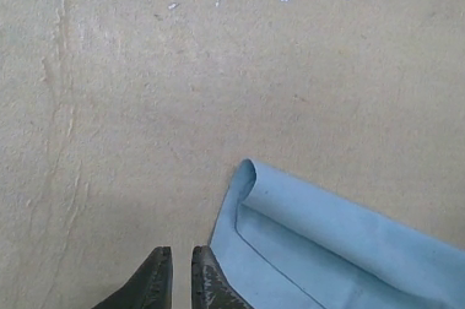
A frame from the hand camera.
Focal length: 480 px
<question>Q: how far are the fingertips from the light blue cloth @ [342, 277]? Tell me briefly.</question>
<answer>My estimate: 3.5 in.</answer>
